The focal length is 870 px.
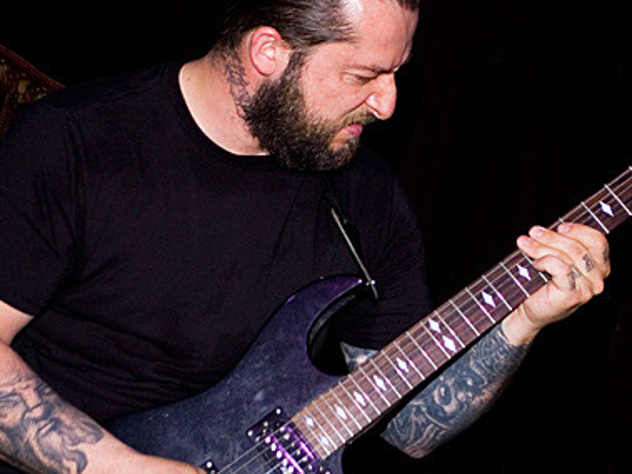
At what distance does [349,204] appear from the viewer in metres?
2.30

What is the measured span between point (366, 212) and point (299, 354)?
19.3 inches

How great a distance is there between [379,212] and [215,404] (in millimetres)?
708

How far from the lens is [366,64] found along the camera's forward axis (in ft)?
6.68

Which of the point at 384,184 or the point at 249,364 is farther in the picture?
the point at 384,184

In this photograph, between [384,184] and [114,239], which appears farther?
[384,184]

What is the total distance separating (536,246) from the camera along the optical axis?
6.46ft

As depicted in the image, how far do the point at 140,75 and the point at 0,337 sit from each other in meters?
0.73

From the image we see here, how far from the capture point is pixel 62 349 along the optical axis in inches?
80.7

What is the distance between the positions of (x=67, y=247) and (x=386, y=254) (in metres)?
0.85

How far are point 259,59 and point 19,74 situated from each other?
190 cm

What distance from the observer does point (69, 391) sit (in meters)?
2.02

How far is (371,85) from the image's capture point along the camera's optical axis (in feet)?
6.89

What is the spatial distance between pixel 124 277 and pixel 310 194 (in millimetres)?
521

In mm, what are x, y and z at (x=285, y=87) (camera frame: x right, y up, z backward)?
(-70, 355, -2083)

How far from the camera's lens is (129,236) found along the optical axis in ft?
6.61

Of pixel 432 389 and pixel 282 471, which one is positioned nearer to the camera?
pixel 282 471

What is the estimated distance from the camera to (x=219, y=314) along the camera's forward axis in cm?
208

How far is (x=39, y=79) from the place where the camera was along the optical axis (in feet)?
12.0

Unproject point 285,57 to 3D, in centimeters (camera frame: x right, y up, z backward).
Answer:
(-7, 43, -209)

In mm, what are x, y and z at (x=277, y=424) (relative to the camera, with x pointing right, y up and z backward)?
(-86, -423, -1949)
